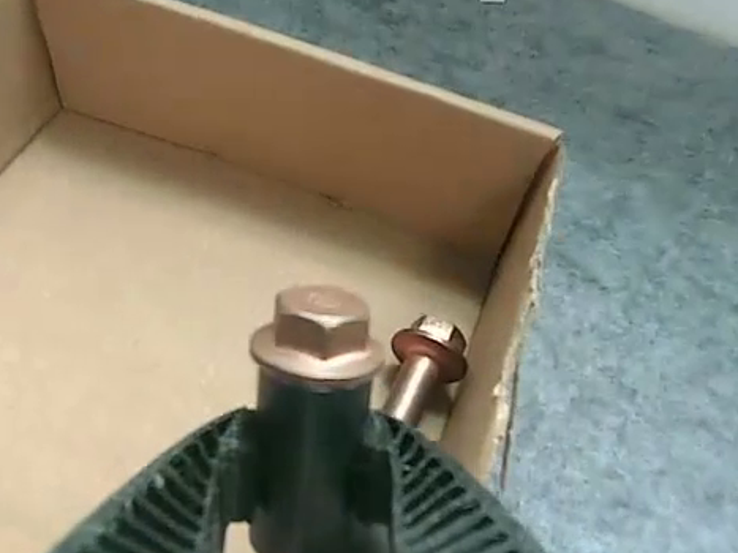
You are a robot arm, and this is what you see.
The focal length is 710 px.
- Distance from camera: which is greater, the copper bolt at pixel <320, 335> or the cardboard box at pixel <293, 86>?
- the cardboard box
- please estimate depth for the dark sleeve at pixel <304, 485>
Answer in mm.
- 108 mm
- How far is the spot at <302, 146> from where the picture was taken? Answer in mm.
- 205 mm
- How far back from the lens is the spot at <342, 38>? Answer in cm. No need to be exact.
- 27 cm
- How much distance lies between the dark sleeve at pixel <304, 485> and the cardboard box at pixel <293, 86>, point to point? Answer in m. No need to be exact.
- 0.12 m
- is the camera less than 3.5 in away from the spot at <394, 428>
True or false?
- false
